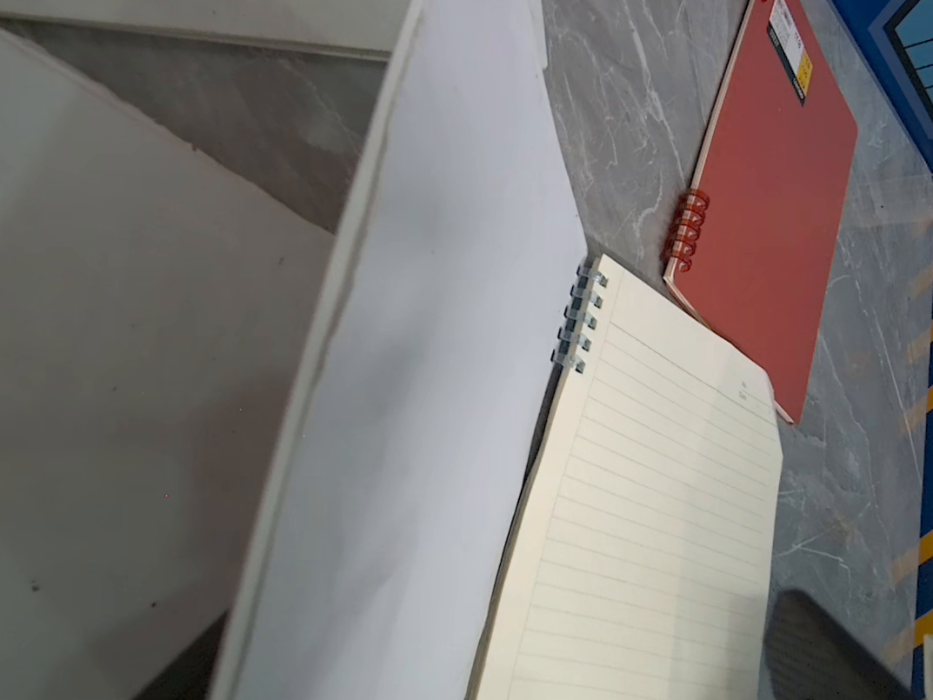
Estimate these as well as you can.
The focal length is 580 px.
To drag a selection box from the center of the red notebook near 751,242 to the center of the label near 781,28 in top-origin pixel coordinates, would the y displacement be positive or negative?
(A) positive (B) negative
(B)

Assuming x increases rightward, does the red notebook near 751,242 have a larger x-coordinate than the image's centre pixel?
(A) yes (B) no
(A)

